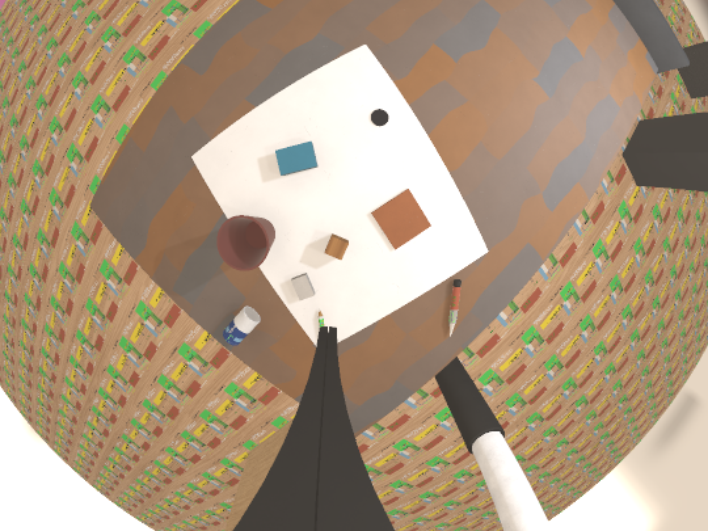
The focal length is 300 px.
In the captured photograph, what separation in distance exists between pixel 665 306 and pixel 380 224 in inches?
109.96

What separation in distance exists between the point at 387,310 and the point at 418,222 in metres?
0.143

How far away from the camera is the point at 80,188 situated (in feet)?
3.640

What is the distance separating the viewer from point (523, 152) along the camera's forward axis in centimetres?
39.8

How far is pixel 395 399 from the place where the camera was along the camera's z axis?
500mm

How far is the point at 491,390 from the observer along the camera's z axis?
4.874ft

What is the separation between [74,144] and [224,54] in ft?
5.260

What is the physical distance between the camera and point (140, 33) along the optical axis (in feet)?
3.006

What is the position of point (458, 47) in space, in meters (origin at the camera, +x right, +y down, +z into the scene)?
(0.166, -0.337, 0.353)

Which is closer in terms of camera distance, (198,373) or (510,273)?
(510,273)

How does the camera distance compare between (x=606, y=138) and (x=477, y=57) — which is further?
(x=606, y=138)

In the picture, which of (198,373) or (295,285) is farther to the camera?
(198,373)

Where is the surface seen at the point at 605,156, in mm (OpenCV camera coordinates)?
(490, -202, 400)

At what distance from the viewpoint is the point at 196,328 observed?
52.18 inches

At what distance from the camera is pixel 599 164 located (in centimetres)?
40.4

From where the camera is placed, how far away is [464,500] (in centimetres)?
181.3

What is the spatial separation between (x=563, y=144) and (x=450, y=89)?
22.9cm

